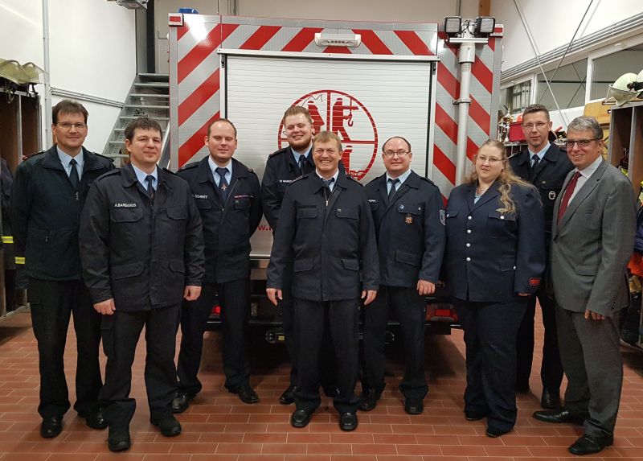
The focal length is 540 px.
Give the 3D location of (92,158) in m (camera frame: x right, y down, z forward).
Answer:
(-1.31, -0.41, 3.10)

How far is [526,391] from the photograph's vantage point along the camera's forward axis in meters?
3.88

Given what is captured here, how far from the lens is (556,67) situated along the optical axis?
8.84 meters

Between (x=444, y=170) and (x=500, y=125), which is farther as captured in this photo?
(x=500, y=125)

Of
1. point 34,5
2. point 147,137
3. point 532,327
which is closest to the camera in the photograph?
point 147,137

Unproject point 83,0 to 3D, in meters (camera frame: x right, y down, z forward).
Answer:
(-3.82, -3.70, 8.71)

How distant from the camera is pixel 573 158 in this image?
3045 mm

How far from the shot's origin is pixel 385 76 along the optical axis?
3.65 metres

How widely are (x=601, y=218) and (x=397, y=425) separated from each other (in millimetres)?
1685

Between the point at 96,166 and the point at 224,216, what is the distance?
0.79 metres

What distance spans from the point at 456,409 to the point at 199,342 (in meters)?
1.74

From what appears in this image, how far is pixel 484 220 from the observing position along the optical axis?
3111 millimetres

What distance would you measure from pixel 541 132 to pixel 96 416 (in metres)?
3.29

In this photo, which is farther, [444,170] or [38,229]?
[444,170]

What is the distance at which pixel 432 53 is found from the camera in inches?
143

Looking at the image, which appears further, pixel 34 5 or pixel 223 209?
pixel 34 5

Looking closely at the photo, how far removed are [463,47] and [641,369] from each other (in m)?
3.07

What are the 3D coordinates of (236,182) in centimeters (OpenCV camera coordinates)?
(-54, -31, 345)

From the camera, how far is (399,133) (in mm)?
3717

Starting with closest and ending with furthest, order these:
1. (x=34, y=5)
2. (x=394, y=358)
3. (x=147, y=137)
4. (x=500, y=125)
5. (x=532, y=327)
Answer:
(x=147, y=137) → (x=532, y=327) → (x=394, y=358) → (x=34, y=5) → (x=500, y=125)

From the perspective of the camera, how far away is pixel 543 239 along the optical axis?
3.15 metres

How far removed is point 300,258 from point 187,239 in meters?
0.66

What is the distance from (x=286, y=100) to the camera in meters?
3.65
